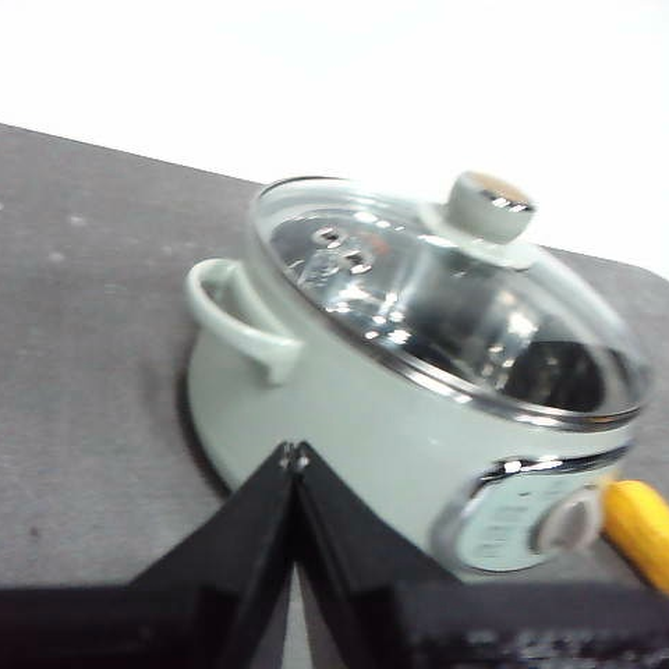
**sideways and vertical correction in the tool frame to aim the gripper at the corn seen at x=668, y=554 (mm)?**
right: 243 millimeters, down: 205 millimeters

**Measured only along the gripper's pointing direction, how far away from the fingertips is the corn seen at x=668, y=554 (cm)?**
22.1 centimeters

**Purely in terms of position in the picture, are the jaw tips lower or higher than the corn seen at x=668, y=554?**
higher

